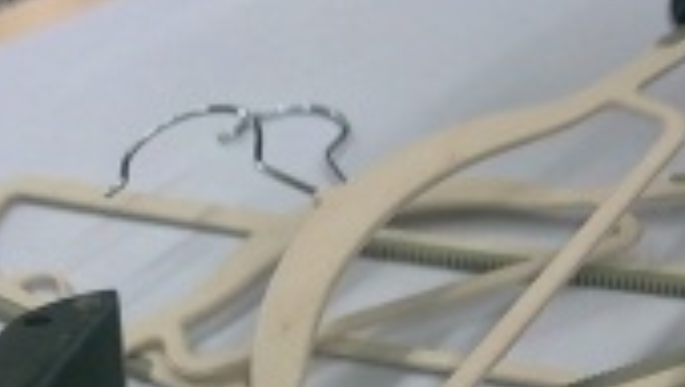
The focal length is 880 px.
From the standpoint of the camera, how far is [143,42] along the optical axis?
17.81 inches

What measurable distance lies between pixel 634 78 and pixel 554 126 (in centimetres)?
3.3

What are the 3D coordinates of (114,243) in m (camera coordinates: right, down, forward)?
(-0.081, 0.018, 0.313)

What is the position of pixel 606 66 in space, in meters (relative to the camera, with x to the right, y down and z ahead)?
(0.119, -0.056, 0.398)

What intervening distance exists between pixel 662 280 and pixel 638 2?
0.737ft

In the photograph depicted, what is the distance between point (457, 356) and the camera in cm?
25.1

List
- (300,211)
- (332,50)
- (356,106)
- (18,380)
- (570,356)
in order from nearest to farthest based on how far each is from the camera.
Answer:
(18,380) < (570,356) < (300,211) < (356,106) < (332,50)

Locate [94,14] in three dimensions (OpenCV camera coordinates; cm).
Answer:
(-13.3, -9.6, 48.5)

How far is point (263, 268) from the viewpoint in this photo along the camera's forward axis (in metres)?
0.288

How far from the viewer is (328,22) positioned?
0.459 meters

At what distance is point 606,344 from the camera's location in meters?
0.254

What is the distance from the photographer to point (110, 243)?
313 millimetres

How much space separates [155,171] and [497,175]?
134 millimetres

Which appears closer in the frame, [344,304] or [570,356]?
[570,356]

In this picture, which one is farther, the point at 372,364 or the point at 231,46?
the point at 231,46

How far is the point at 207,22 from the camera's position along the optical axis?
0.469 meters

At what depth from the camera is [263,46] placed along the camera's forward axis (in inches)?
17.33

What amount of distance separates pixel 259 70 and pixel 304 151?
0.258 feet

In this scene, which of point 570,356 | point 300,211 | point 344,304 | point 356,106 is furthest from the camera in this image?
point 356,106

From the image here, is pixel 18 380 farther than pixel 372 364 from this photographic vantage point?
No

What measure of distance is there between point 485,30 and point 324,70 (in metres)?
0.085

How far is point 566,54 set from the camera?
41.1 cm

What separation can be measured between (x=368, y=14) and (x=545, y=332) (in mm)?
247
